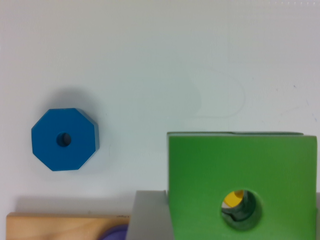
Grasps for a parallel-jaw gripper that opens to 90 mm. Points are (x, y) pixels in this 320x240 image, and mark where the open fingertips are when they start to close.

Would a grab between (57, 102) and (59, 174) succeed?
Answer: Yes

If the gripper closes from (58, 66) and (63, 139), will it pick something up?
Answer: No

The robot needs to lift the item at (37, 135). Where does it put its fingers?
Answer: [[57, 102], [79, 174]]

